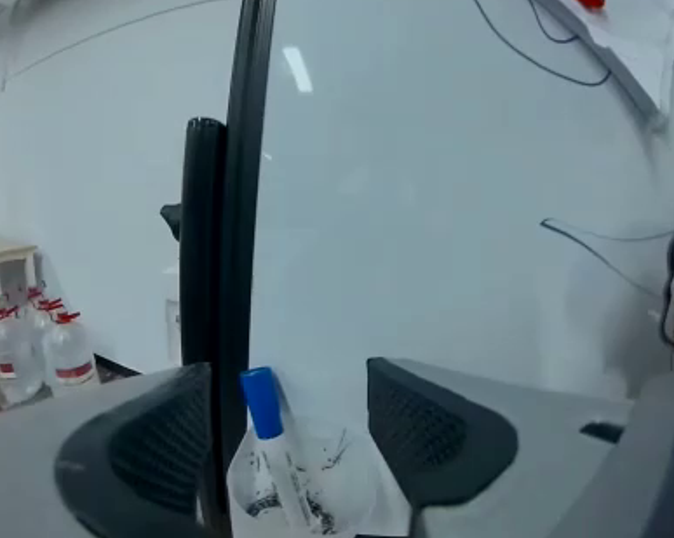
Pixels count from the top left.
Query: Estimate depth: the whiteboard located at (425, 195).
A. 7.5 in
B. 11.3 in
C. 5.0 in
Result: C
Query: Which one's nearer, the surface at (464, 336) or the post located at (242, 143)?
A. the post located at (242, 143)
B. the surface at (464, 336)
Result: A
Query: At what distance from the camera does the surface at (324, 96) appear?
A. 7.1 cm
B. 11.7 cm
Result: B
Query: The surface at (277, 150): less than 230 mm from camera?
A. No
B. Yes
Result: B
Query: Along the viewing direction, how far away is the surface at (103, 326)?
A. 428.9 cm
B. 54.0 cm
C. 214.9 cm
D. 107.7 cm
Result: D
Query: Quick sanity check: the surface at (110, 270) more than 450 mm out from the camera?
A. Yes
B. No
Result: A
